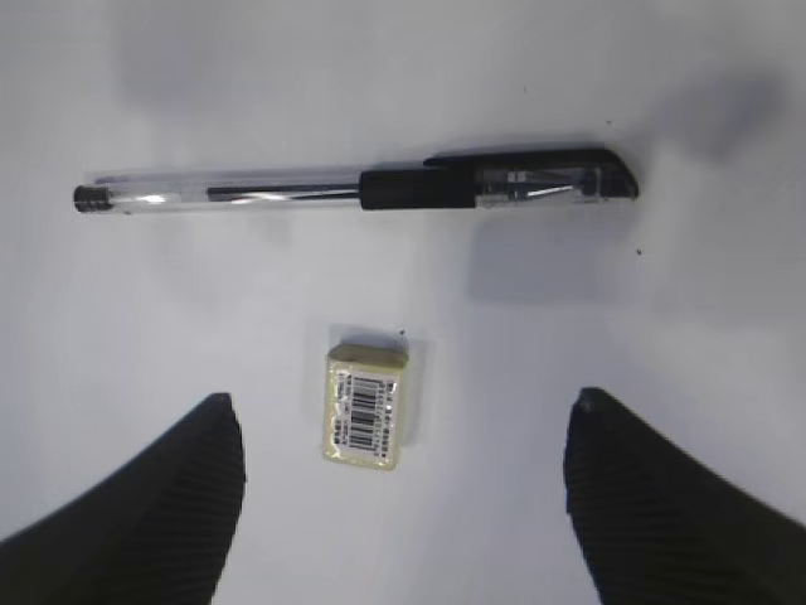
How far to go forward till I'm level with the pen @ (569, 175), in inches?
1.8 inches
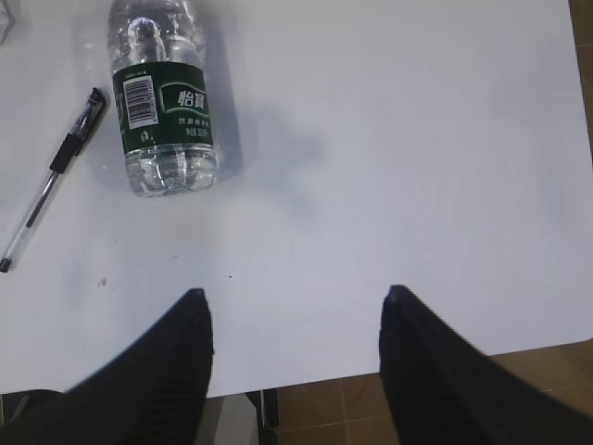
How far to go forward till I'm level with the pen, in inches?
9.3 inches
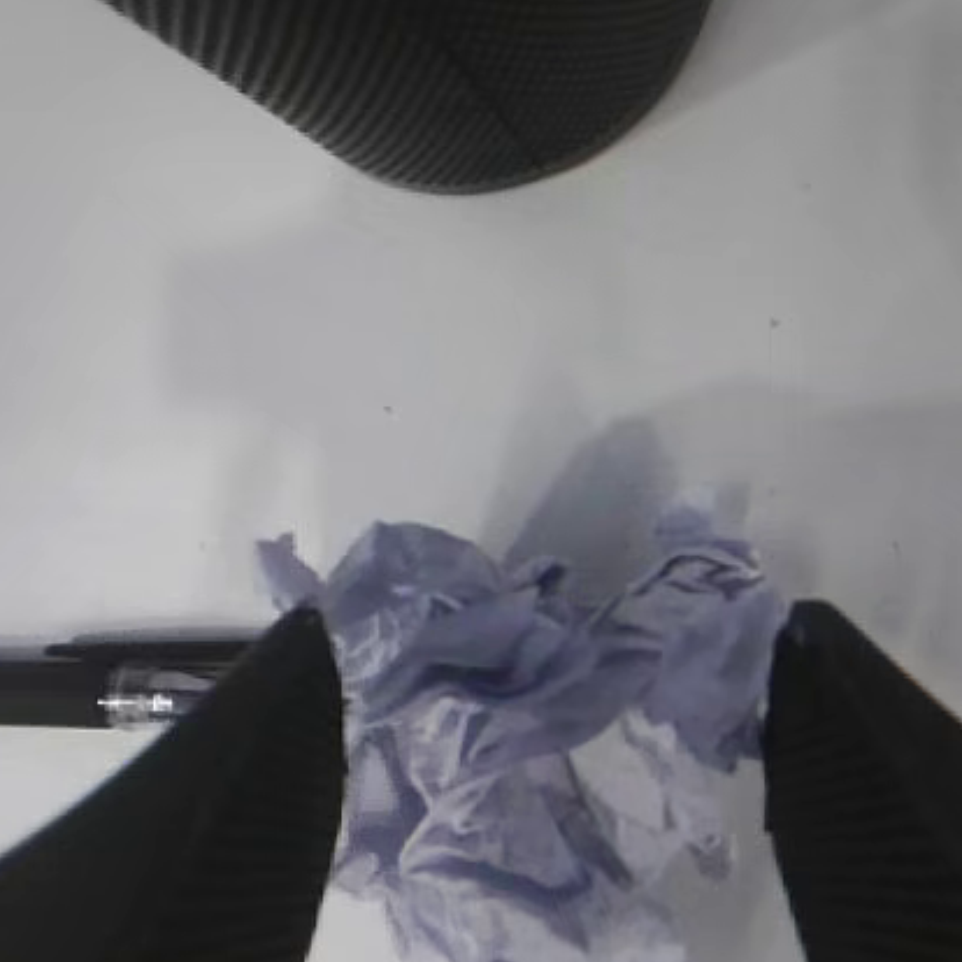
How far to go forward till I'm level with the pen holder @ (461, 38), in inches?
1.0 inches
